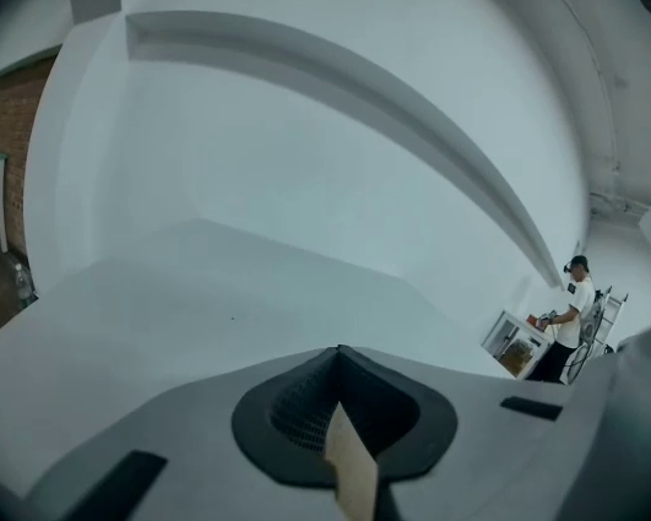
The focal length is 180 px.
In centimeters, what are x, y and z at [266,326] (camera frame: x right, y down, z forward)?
(-9.6, 10.9, 28.8)

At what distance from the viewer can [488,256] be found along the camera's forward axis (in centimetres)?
104.8

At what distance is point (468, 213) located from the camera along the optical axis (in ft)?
2.872

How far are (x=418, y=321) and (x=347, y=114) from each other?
0.775m

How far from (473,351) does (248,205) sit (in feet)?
2.967

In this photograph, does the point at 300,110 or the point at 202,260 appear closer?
the point at 202,260

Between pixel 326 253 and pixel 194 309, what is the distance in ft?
1.928

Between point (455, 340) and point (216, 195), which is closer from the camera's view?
point (455, 340)

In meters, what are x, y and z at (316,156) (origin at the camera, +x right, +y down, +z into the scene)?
(-0.034, -0.390, 0.637)

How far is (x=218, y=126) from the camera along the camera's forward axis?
1.727ft

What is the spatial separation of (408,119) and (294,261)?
2.502 feet

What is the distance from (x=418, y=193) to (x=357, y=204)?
0.311 metres

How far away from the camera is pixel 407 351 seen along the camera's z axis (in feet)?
1.156

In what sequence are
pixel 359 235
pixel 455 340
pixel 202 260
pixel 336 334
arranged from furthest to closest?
pixel 359 235
pixel 455 340
pixel 202 260
pixel 336 334

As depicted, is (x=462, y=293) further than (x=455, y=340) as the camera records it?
Yes

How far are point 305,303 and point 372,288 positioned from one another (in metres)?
0.303

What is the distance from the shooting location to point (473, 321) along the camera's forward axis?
1317 millimetres

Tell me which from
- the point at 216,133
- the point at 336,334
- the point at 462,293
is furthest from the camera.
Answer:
the point at 462,293

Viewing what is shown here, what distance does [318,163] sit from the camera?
0.648 m

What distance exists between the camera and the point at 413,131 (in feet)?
2.159

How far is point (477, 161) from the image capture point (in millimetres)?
687

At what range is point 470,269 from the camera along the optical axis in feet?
3.418

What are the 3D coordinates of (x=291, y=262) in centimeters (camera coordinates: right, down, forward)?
(-10.8, 0.8, 58.0)
